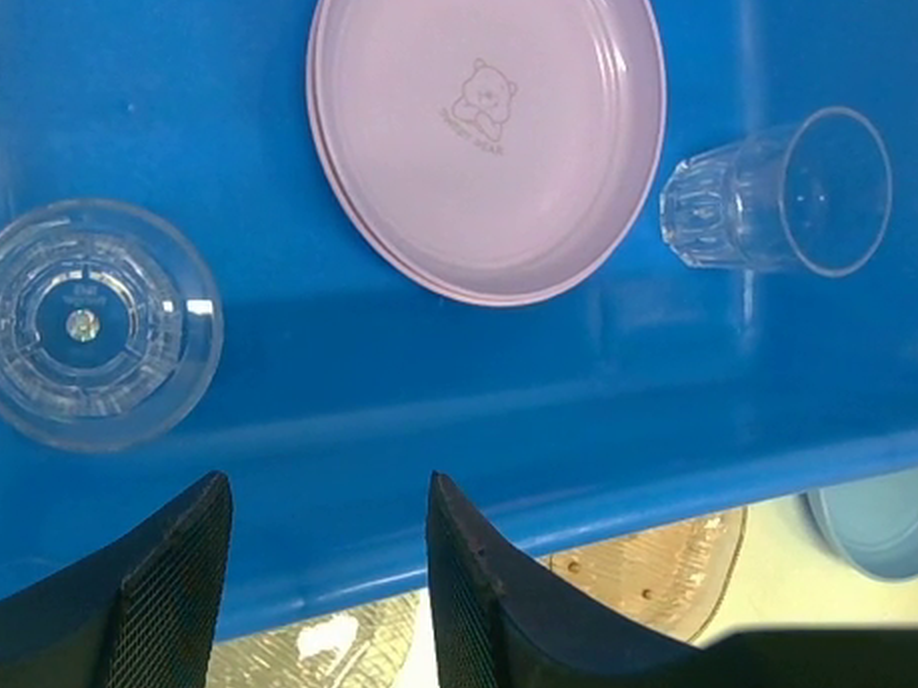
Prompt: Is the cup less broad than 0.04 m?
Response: No

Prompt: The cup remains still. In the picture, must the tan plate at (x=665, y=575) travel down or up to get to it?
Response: Up

